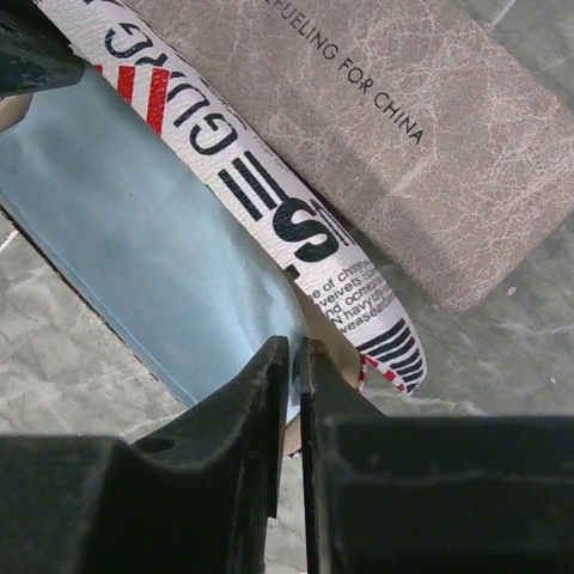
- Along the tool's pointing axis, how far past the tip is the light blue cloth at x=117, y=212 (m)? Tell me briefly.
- The light blue cloth is 0.050m ahead.
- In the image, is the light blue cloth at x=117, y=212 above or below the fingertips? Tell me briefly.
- In the image, the light blue cloth at x=117, y=212 is above the fingertips.
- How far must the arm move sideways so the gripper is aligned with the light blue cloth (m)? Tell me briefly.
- Best guess: 0.062m left.
